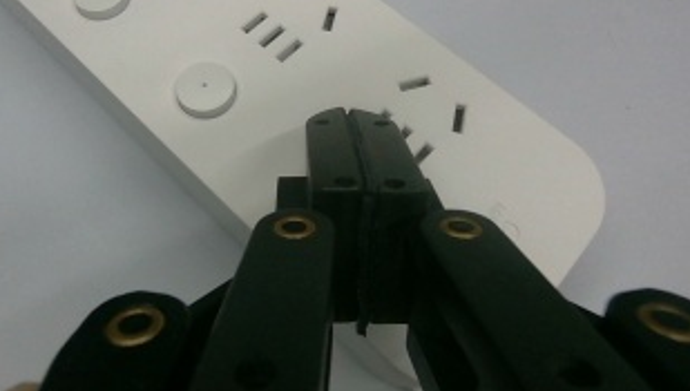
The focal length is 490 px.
<question>is the strip at x=286, y=43 closer than 12 inches to the camera
Return a boolean.</question>
<answer>True</answer>
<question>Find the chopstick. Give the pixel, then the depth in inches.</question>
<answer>This image doesn't seem to have a chopstick in it.</answer>
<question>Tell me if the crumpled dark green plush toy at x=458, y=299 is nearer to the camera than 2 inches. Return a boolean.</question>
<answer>This photo doesn't show any crumpled dark green plush toy.</answer>
